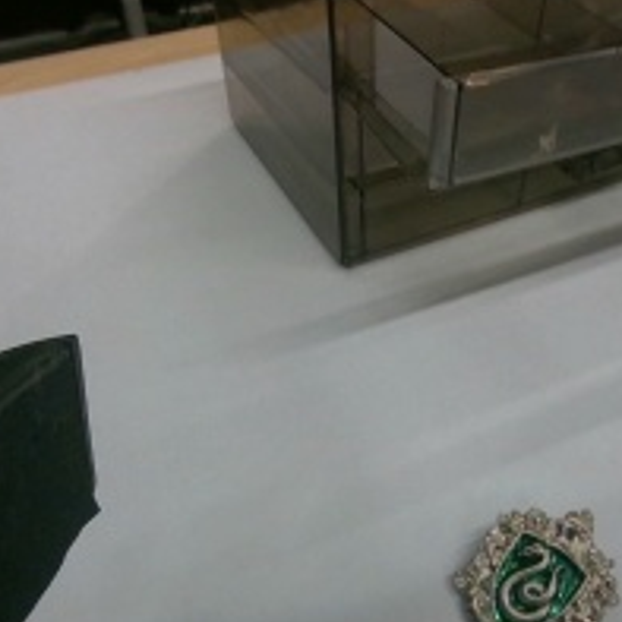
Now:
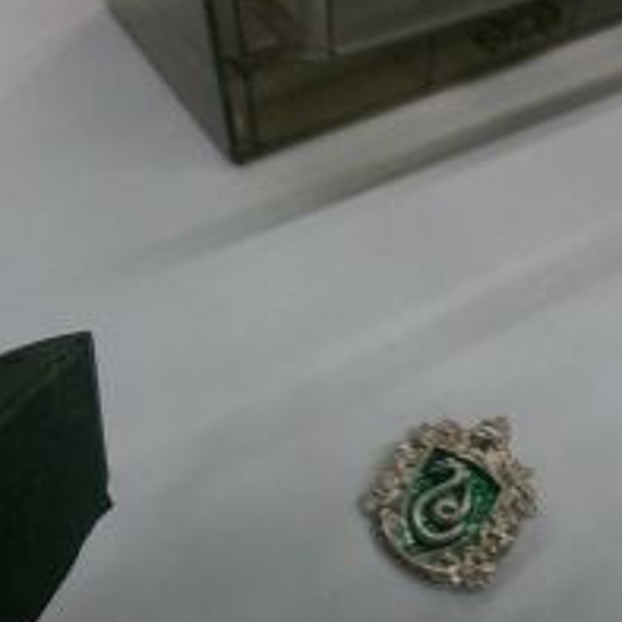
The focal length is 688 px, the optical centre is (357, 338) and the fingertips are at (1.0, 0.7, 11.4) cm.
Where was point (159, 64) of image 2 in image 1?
[278, 176]
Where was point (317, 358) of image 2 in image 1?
[414, 445]
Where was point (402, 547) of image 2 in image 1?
out of view
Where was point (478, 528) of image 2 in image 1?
[563, 612]
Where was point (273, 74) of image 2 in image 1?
[383, 191]
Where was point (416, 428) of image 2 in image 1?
[506, 514]
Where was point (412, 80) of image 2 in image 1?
[503, 200]
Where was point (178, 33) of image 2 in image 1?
[302, 152]
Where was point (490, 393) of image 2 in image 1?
[576, 487]
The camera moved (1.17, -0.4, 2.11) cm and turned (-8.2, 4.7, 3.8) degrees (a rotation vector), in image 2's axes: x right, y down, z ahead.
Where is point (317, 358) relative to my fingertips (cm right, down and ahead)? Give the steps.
In image 1: (414, 445)
Lens distortion: small
Corrected for the turn = (414, 445) rotated by (8.2, -4.7, -3.8) degrees = (361, 343)
Shift in x = 361 - 317 = 44 px
Pixels from centre = 361 - 357 = 4 px
Depth = (focal length · move right - pixels from centre · move ahead) / shift = (688 · 1.17 - 4 · 2.11) / 44 = (804.96 - 8.44) / 44 = 796.52 / 44 = 18.1 cm
Right of the camera = (x - centre x) · depth / focal length = (317 - 357) · 18.1 / 688 = -1.1 cm
Down from the camera = (y - centre y) · depth / focal length = (358 - 338) · 18.1 / 688 = 0.5 cm
Offset = (right, down, depth) - fingertips = (-1.1, 0.5, 18.1) - (1.0, 0.7, 11.4) = (-2.1, -0.2, 6.7) cm
Is that point where the fingertips would close? no
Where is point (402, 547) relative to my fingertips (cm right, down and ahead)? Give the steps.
In image 1: out of view, so can't triangulate
Estimated depth ≈ 15.3 cm
Right of the camera = (x - centre x) · depth / focal length = (402 - 357) · 15.3 / 688 = 1.0 cm
Down from the camera = (y - centre y) · depth / focal length = (547 - 338) · 15.3 / 688 = 4.6 cm
Offset = (right, down, depth) - fingertips = (1.0, 4.6, 15.3) - (1.0, 0.7, 11.4) = (0.0, 3.9, 3.9) cm
Is that point where the fingertips would close? no
